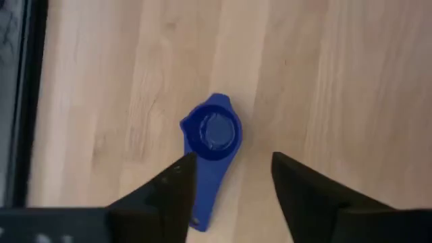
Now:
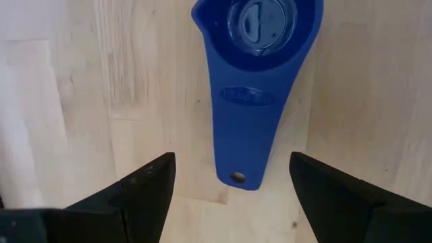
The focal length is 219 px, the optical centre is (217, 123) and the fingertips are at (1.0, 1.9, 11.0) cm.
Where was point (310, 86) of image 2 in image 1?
[241, 171]
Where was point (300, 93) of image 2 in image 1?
[236, 174]
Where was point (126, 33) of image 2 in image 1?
[145, 118]
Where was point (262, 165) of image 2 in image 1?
[209, 211]
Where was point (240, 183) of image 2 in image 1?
[196, 225]
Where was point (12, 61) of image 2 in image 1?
[69, 117]
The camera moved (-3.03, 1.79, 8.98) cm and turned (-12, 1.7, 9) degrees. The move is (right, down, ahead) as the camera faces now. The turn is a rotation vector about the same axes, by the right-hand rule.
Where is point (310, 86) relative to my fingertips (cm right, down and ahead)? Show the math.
Same point in image 1: (241, 171)
Lens distortion: small
Without the rotation = (241, 171) rotated by (12, -1.7, -9) degrees = (237, 121)
Shift in x = 237 − 310 = -73 px
Pixels from centre = 237 − 217 = 20 px
Depth = (focal length × move right − pixels from centre × move ahead) / shift = (219 × (-3.03) − 20 × 8.98) / (-73) = (-663.57 − 179.6) / (-73) = -843.17 / (-73) = 11.6 cm
Right of the camera = (x − centre x) × depth / focal length = (310 − 217) × 11.6 / 219 = 4.9 cm
Down from the camera = (y − centre y) × depth / focal length = (86 − 123) × 11.6 / 219 = -2.0 cm
Offset = (right, down, depth) − fingertips = (4.9, -2.0, 11.6) − (1.0, 1.9, 11.0) = (3.9, -3.9, 0.6) cm
Would the fingertips close on that exact spot? no
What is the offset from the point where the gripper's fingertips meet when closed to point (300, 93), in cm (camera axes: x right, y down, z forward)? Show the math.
Same point in image 1: (236, 174)
Lens distortion: small
Without the rotation = (236, 174) rotated by (12, -1.7, -9) degrees = (233, 124)
Shift in x = 233 − 300 = -67 px
Pixels from centre = 233 − 217 = 16 px
Depth = (focal length × move right − pixels from centre × move ahead) / shift = (219 × (-3.03) − 16 × 8.98) / (-67) = (-663.57 − 143.68) / (-67) = -807.25 / (-67) = 12.0 cm
Right of the camera = (x − centre x) × depth / focal length = (300 − 217) × 12.0 / 219 = 4.5 cm
Down from the camera = (y − centre y) × depth / focal length = (93 − 123) × 12.0 / 219 = -1.6 cm
Offset = (right, down, depth) − fingertips = (4.5, -1.6, 12.0) − (1.0, 1.9, 11.0) = (3.5, -3.5, 1.0) cm
Would the fingertips close on that exact spot? no
